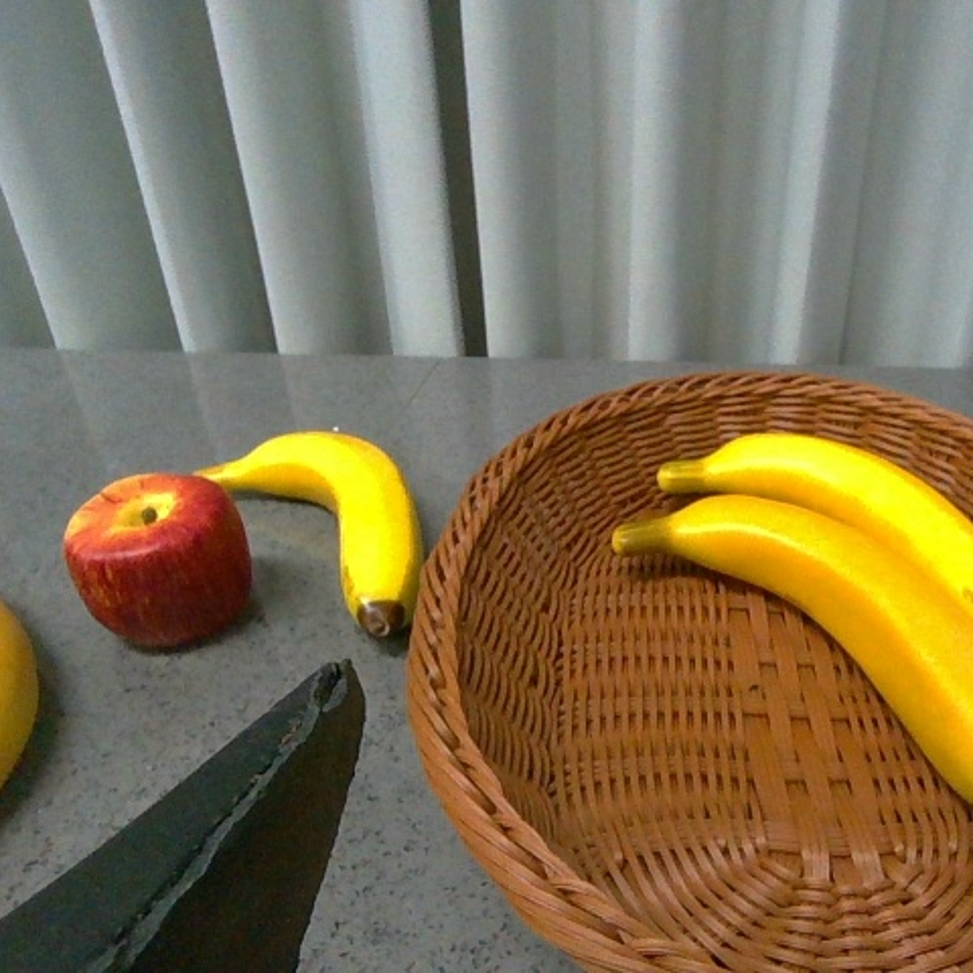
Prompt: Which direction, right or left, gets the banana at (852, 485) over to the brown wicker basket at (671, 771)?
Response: left

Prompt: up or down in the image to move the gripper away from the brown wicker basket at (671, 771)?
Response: up

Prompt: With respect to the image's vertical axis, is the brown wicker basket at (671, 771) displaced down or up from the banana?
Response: down

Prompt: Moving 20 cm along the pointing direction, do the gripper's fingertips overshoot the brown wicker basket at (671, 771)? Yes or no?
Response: yes

